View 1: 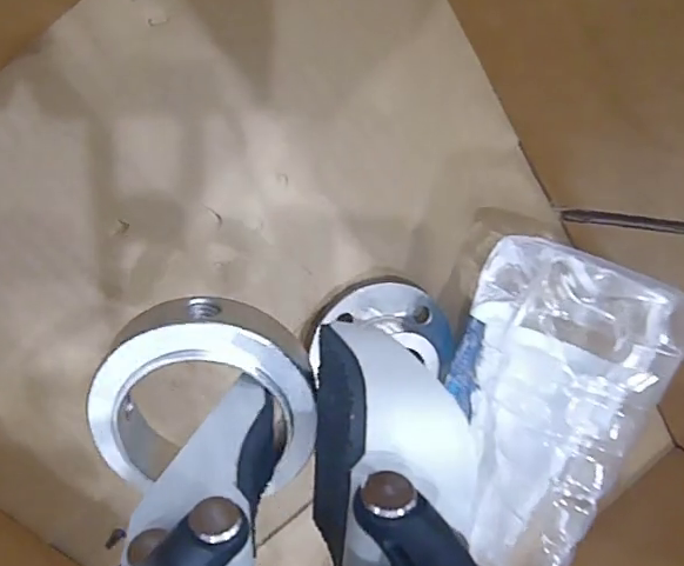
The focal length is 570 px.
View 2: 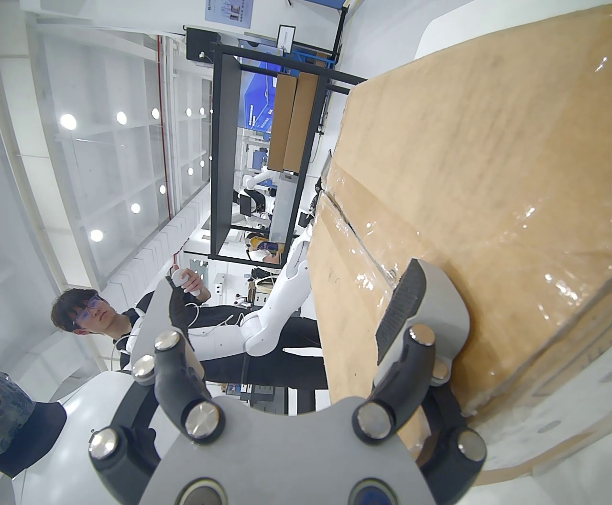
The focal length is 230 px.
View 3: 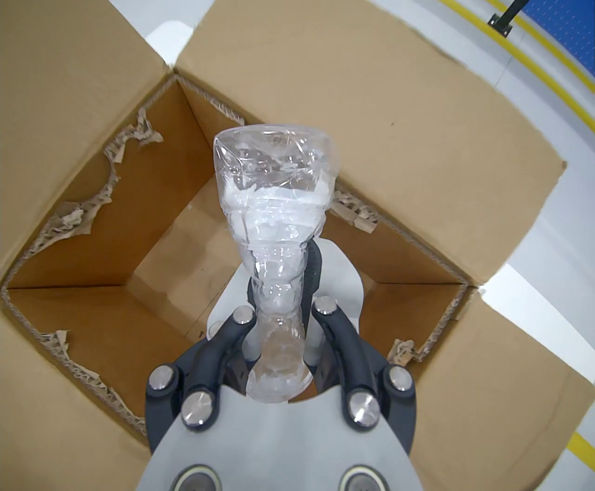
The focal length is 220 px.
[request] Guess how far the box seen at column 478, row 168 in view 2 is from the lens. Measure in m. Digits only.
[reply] 0.083
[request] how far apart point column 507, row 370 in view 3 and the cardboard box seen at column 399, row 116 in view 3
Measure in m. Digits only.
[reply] 0.213
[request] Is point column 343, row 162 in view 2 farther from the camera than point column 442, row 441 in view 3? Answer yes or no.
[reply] Yes.
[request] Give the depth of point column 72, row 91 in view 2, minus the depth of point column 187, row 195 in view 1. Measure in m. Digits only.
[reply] 2.645
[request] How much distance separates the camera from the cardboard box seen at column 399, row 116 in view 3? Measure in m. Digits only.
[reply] 0.167
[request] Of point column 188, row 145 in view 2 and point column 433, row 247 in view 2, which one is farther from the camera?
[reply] point column 188, row 145 in view 2
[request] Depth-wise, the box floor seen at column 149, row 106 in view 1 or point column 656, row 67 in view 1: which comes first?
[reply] point column 656, row 67 in view 1
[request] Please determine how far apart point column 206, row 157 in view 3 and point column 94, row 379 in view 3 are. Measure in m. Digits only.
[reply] 0.258
